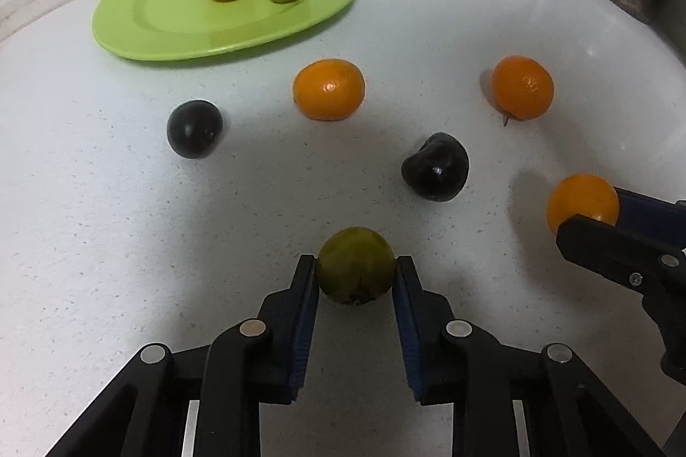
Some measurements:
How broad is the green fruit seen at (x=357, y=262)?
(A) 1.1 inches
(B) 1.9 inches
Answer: (A)
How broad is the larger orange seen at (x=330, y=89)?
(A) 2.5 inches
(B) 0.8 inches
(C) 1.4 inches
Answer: (C)
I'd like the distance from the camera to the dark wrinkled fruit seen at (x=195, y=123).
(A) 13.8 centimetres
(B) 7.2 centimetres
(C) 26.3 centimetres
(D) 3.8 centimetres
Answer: (A)
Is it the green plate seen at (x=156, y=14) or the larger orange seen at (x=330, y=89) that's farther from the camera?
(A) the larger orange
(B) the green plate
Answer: (B)
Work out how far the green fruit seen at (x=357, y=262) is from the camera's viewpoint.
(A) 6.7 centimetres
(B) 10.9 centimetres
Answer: (B)
